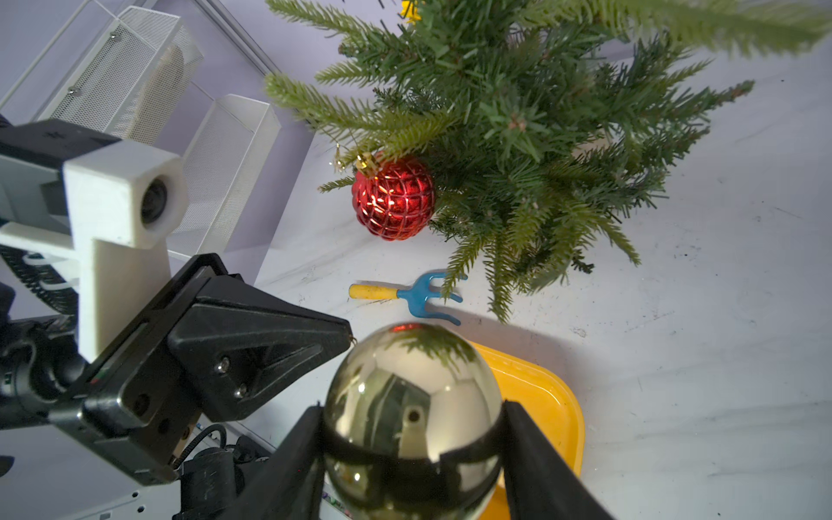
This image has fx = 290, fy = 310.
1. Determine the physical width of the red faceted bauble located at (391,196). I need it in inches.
Approximately 2.1in.
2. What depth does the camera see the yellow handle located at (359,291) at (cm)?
Approximately 53.3cm.
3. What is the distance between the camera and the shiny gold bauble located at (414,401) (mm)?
Approximately 79mm.
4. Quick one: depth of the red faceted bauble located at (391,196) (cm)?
Approximately 18.3cm.
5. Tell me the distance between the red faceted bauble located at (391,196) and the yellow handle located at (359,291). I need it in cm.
Approximately 37.2cm.
